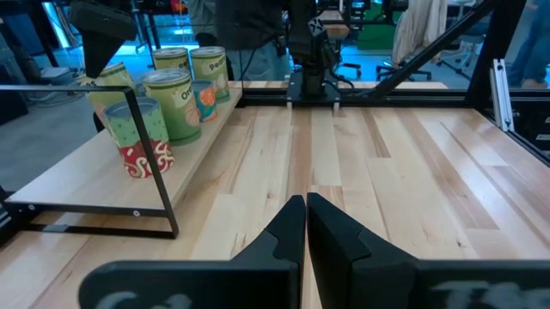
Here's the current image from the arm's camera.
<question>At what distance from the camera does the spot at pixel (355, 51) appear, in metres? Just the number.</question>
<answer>3.616</answer>
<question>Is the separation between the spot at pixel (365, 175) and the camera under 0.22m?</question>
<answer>no</answer>
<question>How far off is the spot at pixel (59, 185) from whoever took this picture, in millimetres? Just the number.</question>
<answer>340</answer>
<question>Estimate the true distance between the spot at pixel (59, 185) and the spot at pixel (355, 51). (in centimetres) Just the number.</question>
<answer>379.3</answer>
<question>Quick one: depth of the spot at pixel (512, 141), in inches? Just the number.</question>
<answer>19.8</answer>
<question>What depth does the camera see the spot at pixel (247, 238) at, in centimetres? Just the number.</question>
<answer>32.6</answer>
